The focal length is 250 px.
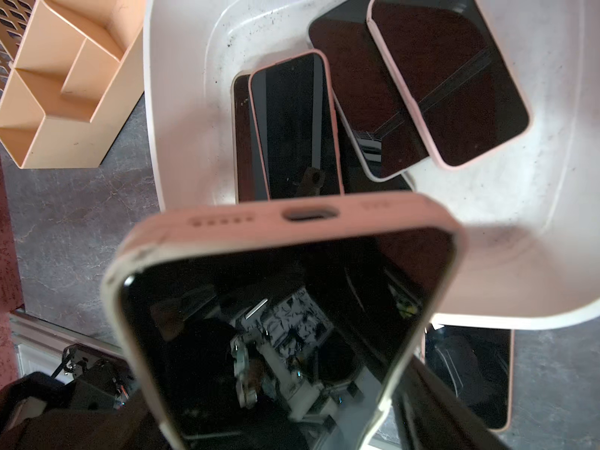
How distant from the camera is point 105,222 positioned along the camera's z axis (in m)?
0.388

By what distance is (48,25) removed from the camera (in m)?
0.246

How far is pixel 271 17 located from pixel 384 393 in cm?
31.2

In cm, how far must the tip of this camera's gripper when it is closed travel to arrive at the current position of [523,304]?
17.9

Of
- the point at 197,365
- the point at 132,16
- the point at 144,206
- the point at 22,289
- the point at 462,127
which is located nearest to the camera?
the point at 197,365

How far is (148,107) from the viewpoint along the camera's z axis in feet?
0.753

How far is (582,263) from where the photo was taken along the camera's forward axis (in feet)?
0.590

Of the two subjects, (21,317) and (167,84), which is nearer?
(167,84)

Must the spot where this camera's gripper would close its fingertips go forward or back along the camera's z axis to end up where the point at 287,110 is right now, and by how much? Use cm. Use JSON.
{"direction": "forward", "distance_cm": 12.9}

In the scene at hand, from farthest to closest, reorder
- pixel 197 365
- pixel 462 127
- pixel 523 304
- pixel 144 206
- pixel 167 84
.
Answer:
pixel 144 206
pixel 167 84
pixel 462 127
pixel 523 304
pixel 197 365

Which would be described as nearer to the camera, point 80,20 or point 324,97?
point 324,97

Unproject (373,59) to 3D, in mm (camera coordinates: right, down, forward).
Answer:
(64, -135, 224)

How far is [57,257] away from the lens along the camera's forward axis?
0.438 m

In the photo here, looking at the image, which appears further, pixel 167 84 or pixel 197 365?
pixel 167 84

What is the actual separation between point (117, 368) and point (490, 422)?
529mm

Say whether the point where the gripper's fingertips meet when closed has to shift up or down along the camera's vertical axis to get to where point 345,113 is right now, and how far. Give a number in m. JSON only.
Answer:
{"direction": "up", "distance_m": 0.145}

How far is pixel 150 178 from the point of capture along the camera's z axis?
0.346m

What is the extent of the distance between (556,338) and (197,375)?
1.022 ft

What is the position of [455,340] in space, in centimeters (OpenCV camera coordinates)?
(15.0, 10.5, 25.5)

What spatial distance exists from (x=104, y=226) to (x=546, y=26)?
557mm

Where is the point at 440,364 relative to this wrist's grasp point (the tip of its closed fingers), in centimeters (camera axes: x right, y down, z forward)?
(14.4, 8.1, 16.7)

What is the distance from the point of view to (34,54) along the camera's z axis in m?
0.256

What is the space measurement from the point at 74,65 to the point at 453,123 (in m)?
0.392

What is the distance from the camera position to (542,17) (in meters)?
0.199

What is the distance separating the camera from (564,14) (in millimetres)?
195

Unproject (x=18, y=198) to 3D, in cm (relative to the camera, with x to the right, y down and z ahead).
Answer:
(-53.4, -4.7, 44.7)

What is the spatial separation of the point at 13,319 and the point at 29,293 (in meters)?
0.090
